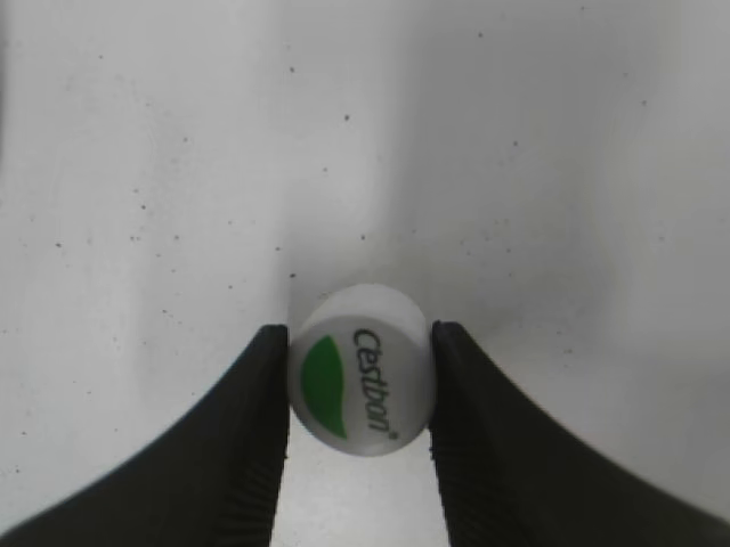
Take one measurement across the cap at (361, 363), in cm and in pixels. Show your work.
Physical span ~ 3.4 cm
Edge pixels: (361, 285), (361, 456)
Span in pixels = 456 - 285 = 171 px
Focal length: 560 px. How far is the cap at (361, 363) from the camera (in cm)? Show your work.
Distance = focal length * physical span / span in pixels = 560 * 3.4 / 171 = 11.1 cm
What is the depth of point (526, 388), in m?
0.129
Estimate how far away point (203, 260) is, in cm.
13.1
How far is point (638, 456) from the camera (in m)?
0.129
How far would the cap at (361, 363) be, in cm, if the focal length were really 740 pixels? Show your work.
Distance = focal length * physical span / span in pixels = 740 * 3.4 / 171 = 14.7 cm
